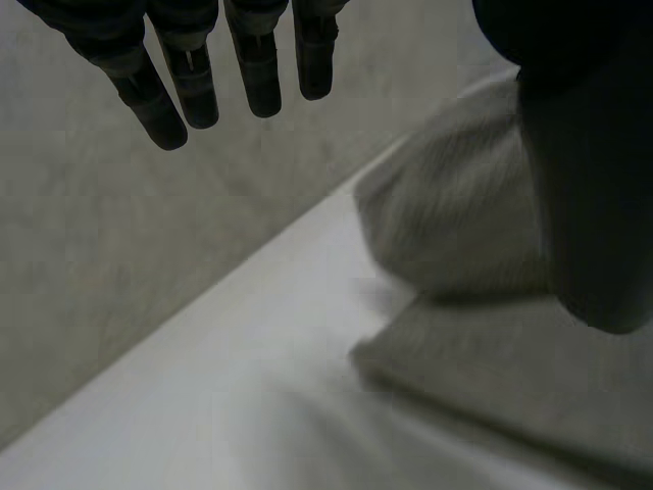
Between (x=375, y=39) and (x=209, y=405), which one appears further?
(x=375, y=39)

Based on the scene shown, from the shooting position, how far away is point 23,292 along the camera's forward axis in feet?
1.76

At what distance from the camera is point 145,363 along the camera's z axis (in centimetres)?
53.3

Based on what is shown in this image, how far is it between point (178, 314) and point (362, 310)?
15.03 inches

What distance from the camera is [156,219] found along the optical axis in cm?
61.9

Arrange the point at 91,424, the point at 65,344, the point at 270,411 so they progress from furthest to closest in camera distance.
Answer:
the point at 65,344 → the point at 91,424 → the point at 270,411

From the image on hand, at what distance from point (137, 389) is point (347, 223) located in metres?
0.34

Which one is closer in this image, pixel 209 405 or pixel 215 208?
pixel 209 405

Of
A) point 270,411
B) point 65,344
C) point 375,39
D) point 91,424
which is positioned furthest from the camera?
point 375,39

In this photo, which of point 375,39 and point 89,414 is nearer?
point 89,414

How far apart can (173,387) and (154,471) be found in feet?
0.36

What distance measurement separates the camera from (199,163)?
0.65 meters

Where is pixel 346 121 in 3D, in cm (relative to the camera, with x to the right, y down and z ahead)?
(3.7, -24.7, 78.3)

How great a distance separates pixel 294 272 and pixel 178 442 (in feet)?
0.78

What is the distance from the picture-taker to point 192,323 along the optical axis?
0.57 m

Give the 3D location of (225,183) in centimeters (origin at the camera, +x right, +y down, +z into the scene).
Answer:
(-17.0, -10.9, 67.0)

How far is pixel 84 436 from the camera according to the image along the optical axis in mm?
449

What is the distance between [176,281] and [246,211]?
16.3 cm

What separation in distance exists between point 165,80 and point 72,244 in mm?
282

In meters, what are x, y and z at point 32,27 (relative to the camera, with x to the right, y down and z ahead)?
(-0.392, -0.294, 0.528)

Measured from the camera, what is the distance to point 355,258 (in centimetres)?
46.3

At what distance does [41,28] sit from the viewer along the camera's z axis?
0.53 metres

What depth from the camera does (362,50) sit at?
792mm
